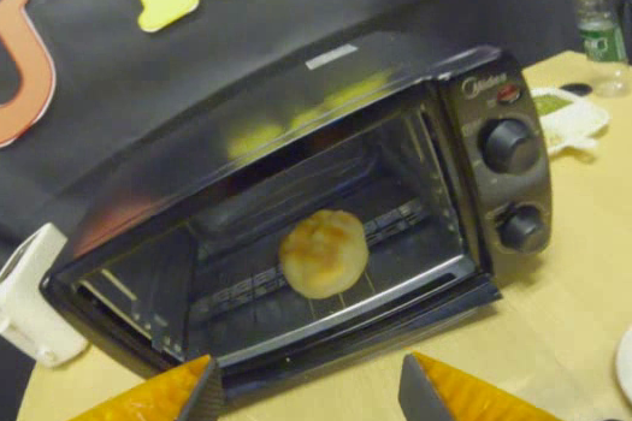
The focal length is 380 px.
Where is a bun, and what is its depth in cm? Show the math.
Position in the image: (323, 251)
Opposite edges: (281, 264), (366, 243)
Span in pixels = sqrt((366 - 281)^2 + (264 - 243)^2) = 88 px
Real span: about 7.8 cm
Distance = focal length * real span / span in pixels = 380 * 7.8 / 88 = 33.7 cm
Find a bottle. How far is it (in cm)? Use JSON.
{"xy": [596, 15], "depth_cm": 32.2}
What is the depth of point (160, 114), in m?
0.63
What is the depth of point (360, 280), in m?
0.32
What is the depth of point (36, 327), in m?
0.40
